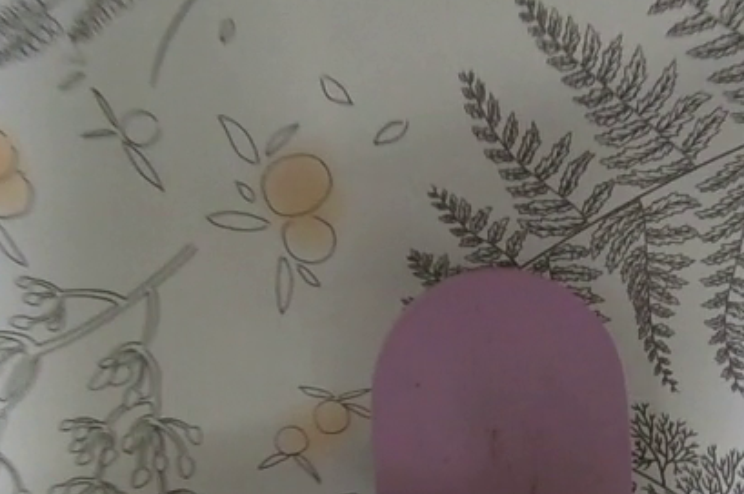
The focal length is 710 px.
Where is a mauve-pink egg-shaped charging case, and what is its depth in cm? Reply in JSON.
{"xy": [497, 447], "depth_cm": 13.3}
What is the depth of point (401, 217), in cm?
13.0
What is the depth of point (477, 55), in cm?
12.6
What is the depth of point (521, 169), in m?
0.13
